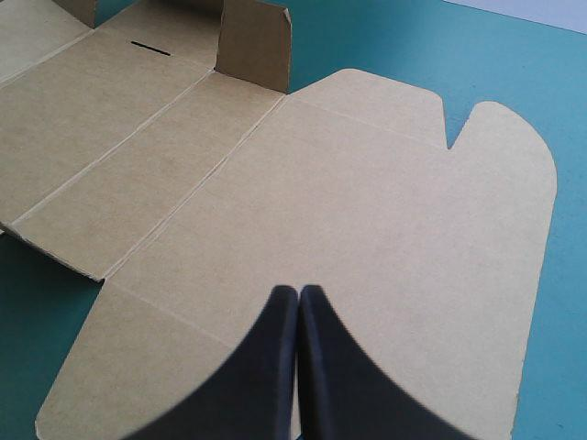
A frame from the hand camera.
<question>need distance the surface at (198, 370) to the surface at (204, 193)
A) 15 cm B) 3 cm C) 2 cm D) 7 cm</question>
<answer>A) 15 cm</answer>
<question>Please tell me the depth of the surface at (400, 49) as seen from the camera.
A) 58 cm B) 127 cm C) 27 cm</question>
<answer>A) 58 cm</answer>
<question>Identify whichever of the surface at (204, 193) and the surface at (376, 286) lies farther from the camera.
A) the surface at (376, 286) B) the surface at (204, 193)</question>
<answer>B) the surface at (204, 193)</answer>
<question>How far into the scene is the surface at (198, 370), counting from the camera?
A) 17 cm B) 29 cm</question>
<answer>B) 29 cm</answer>
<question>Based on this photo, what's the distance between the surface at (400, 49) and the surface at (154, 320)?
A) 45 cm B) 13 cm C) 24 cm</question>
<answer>A) 45 cm</answer>
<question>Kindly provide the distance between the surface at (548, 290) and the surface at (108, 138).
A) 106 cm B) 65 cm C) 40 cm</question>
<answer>C) 40 cm</answer>
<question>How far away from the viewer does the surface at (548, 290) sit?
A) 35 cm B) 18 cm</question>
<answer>A) 35 cm</answer>
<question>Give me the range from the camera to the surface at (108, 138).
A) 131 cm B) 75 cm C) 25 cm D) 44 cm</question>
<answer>D) 44 cm</answer>
